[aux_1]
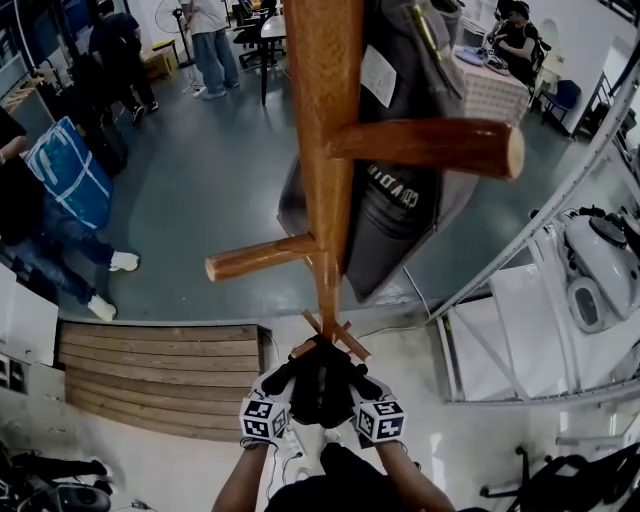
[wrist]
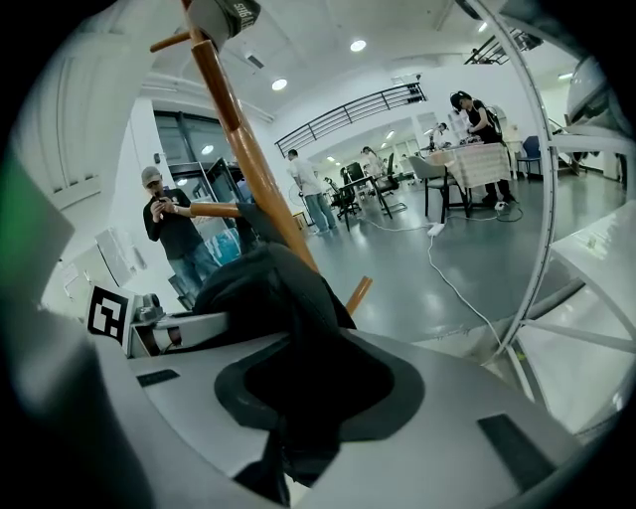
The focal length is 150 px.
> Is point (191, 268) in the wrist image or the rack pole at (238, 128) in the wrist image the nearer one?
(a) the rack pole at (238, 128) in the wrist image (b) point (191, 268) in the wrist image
a
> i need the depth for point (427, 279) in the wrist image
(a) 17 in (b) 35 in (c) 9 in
b
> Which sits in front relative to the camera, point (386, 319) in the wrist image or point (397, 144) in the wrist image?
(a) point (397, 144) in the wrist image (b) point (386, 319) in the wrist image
b
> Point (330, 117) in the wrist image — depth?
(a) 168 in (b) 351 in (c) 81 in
a
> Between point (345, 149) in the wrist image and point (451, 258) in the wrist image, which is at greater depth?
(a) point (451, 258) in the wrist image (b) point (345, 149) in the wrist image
b
